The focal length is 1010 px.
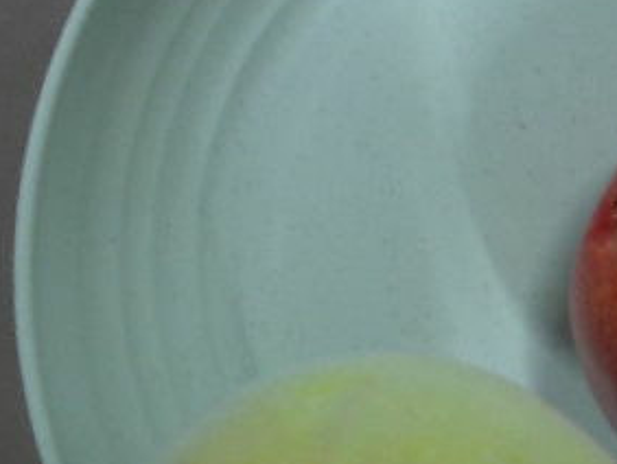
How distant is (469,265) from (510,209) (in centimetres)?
1.5

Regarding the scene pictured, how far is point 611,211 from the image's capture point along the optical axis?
18.2 centimetres

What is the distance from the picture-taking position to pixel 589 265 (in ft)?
0.605

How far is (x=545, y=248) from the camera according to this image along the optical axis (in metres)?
0.217

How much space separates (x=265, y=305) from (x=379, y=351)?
0.026 metres

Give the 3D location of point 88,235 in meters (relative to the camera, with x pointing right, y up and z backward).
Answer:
(-0.042, -0.001, -0.195)

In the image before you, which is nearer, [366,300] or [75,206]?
[75,206]

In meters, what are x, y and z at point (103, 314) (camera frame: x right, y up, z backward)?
(-0.040, -0.016, -0.197)

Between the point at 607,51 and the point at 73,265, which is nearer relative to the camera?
the point at 73,265

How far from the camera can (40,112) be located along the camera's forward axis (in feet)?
0.618

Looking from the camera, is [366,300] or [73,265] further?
[366,300]

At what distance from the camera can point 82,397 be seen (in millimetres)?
194

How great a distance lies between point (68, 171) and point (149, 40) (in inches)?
1.18

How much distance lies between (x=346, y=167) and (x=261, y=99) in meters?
0.023

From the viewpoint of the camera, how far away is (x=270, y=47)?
20.6cm

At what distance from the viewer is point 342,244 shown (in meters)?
0.213

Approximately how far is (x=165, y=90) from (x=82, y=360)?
54mm

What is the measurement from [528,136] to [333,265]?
0.050 metres

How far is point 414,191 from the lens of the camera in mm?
214

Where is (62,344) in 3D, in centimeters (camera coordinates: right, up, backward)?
(-4.6, -2.1, -19.2)

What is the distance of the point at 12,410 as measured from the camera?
0.215 m
